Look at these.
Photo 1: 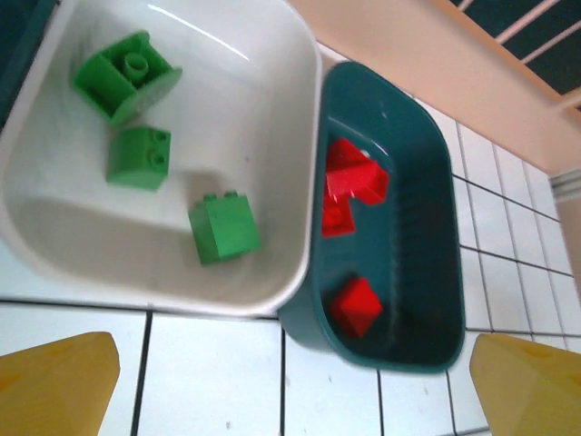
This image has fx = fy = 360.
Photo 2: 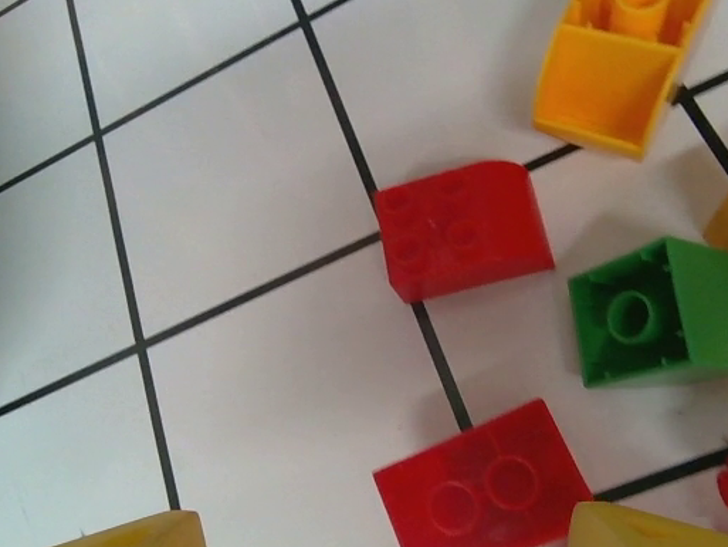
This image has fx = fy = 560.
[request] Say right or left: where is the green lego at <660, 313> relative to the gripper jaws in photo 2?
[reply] right
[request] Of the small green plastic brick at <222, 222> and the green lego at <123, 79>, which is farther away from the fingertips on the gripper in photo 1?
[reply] the green lego
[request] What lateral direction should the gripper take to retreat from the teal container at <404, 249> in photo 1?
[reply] left
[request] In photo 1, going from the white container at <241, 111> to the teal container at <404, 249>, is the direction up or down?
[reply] down
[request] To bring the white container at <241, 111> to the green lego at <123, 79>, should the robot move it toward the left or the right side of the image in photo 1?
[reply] left
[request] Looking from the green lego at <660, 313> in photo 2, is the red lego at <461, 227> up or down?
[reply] up
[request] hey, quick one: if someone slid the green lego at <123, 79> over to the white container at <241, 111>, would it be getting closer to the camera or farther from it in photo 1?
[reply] farther
